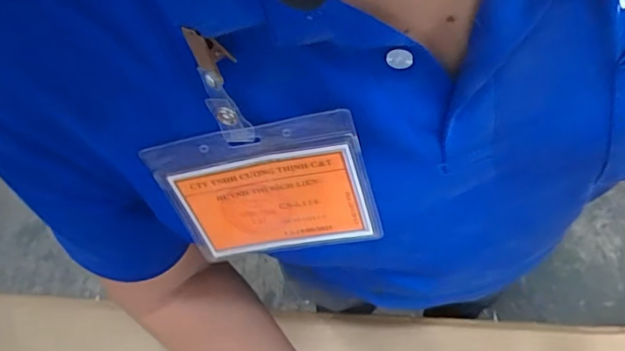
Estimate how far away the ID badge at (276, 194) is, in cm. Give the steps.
Endpoints: (159, 185), (360, 148)
True span ≈ 10.2 cm
Span in pixels = √((360 - 159)² + (185 - 148)²) = 204 px
Focal length ≈ 520 px
Distance from the camera = focal length × true span / span in pixels = 520 × 10.2 / 204 = 26.0 cm
